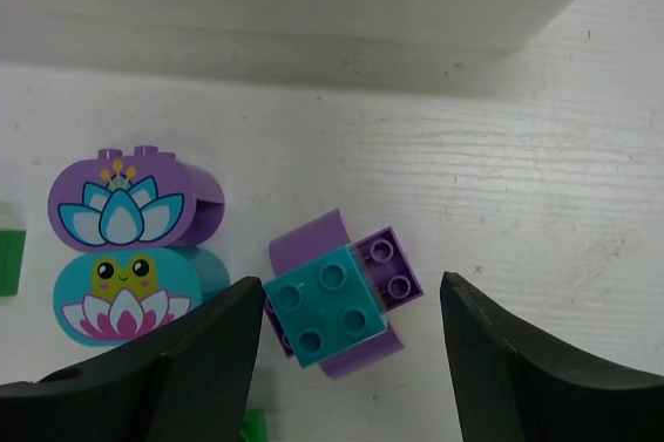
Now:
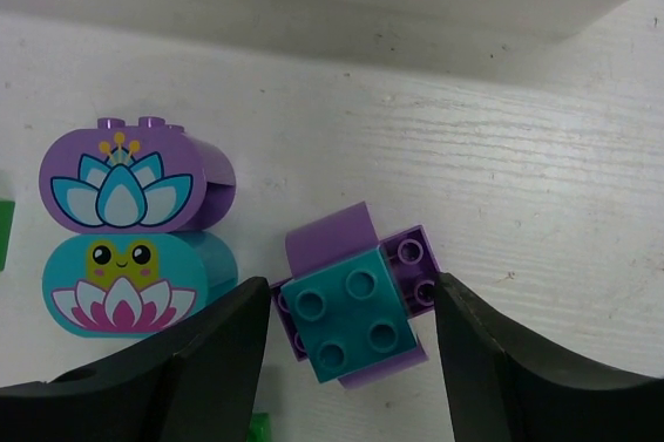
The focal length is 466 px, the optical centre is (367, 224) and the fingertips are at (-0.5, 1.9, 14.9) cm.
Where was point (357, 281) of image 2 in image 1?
[328, 274]
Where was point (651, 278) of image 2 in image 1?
[607, 263]
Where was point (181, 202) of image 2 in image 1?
[174, 218]
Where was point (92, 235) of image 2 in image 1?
[96, 253]
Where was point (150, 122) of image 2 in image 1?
[145, 150]
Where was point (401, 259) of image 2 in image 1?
[374, 258]
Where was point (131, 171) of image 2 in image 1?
[129, 194]
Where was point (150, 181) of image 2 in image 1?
[146, 201]
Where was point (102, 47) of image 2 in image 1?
[100, 88]
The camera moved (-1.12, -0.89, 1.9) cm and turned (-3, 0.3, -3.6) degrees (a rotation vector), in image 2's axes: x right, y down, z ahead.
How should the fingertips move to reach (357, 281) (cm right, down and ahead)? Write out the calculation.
Match in image 1: (328, 274)
Lens distortion: small
With the camera's turn undone = (328, 274) rotated by (3, -0.3, 3.6) degrees = (323, 247)
Parallax in x = 323 - 357 = -34 px
Pixels from centre = 323 - 367 = -44 px
Depth = (focal length * move right - pixels from centre * move ahead) / parallax = (466 * (-1.12) - (-44) * 1.9) / (-34) = (-521.92 - (-83.6)) / (-34) = -438.32 / (-34) = 12.9 cm
Right of the camera = (x - centre x) * depth / focal length = (357 - 367) * 12.9 / 466 = -0.3 cm
Down from the camera = (y - centre y) * depth / focal length = (281 - 224) * 12.9 / 466 = 1.6 cm
Offset = (right, down, depth) - fingertips = (-0.3, 1.6, 12.9) - (-0.5, 1.9, 14.9) = (0.2, -0.3, -2.0) cm
Between the fingers? maybe
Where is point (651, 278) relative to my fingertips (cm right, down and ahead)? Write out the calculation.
Match in image 1: (607, 263)
Lens distortion: small
With the camera's turn undone = (607, 263) rotated by (3, -0.3, 3.6) degrees = (601, 253)
Parallax in x = 601 - 651 = -50 px
Pixels from centre = 601 - 367 = 234 px
Depth = (focal length * move right - pixels from centre * move ahead) / parallax = (466 * (-1.12) - 234 * 1.9) / (-50) = (-521.92 - 444.6) / (-50) = -966.52 / (-50) = 19.3 cm
Right of the camera ~ 12.0 cm
Down from the camera ~ 2.2 cm
Offset = (right, down, depth) - fingertips = (12.0, 2.2, 19.3) - (-0.5, 1.9, 14.9) = (12.5, 0.3, 4.4) cm
Between the fingers? no
